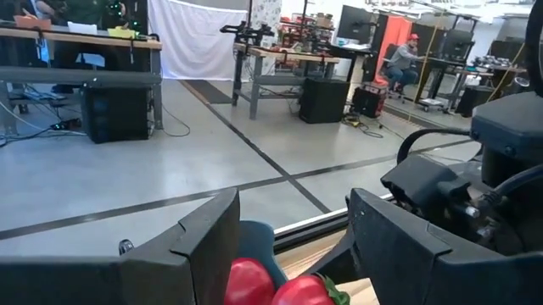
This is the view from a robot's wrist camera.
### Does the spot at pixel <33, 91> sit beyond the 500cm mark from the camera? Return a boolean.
False

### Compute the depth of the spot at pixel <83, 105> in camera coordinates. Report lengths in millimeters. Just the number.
2311

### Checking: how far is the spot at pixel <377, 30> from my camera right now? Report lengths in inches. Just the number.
171.7

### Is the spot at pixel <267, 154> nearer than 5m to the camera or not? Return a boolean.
True

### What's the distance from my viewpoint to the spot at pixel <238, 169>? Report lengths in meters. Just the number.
2.378

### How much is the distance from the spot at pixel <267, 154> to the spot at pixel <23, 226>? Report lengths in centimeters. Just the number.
184.6

